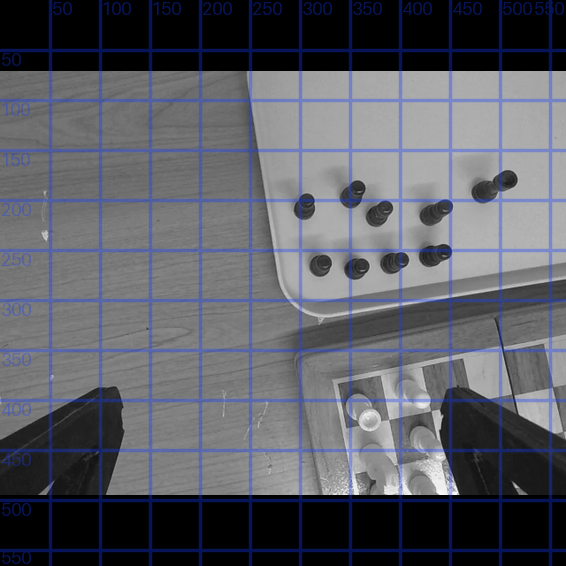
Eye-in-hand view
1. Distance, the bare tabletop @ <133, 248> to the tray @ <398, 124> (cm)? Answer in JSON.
{"estimate_cm": 22.8}
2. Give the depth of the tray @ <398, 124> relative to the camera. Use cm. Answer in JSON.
{"estimate_cm": 27.2}
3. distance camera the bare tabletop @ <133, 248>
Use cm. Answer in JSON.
{"estimate_cm": 26.3}
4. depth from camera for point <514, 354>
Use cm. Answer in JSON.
{"estimate_cm": 23.8}
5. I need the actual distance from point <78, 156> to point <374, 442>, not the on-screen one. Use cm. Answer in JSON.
{"estimate_cm": 30.4}
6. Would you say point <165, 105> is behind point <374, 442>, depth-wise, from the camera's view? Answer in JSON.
{"estimate": true}
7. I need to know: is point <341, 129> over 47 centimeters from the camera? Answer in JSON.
{"estimate": false}
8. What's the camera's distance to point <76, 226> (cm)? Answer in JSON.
{"estimate_cm": 26.3}
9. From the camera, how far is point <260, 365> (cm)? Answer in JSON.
{"estimate_cm": 25.8}
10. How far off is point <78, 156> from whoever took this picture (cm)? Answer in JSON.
{"estimate_cm": 26.6}
